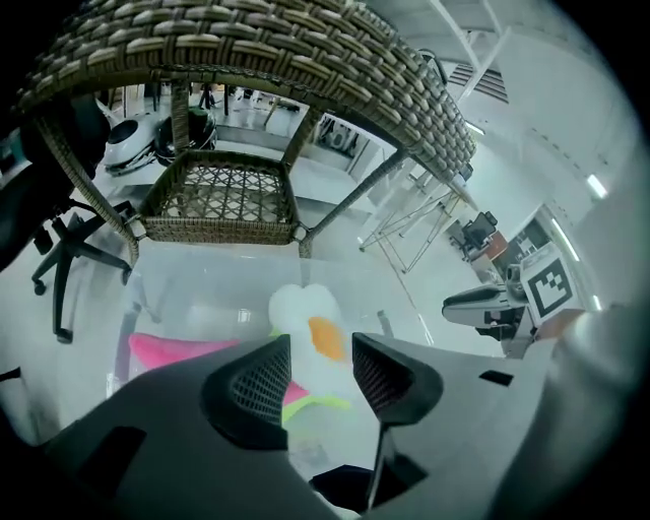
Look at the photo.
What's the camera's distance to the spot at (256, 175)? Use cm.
47.0 centimeters
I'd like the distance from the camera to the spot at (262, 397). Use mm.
59 millimeters
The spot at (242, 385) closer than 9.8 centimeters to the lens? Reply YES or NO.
YES
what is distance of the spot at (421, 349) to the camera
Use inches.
2.4 inches
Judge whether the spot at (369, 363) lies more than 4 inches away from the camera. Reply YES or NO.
NO
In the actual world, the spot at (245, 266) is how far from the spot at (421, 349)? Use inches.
14.3 inches
